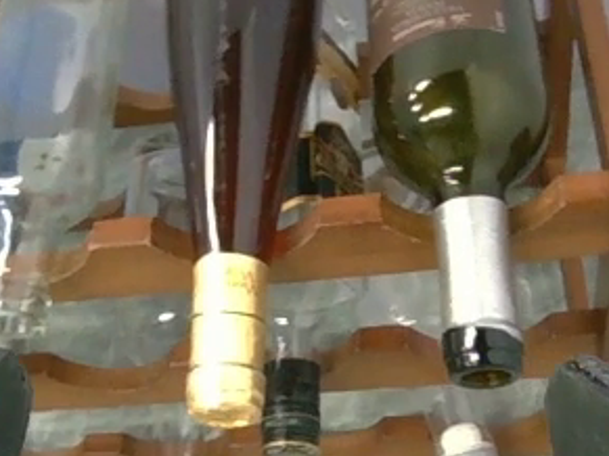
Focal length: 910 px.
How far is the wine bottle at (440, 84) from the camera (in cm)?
36.4
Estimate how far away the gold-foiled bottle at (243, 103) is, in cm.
39.2
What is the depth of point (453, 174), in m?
0.354
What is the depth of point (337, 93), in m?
0.517
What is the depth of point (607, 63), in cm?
39.6
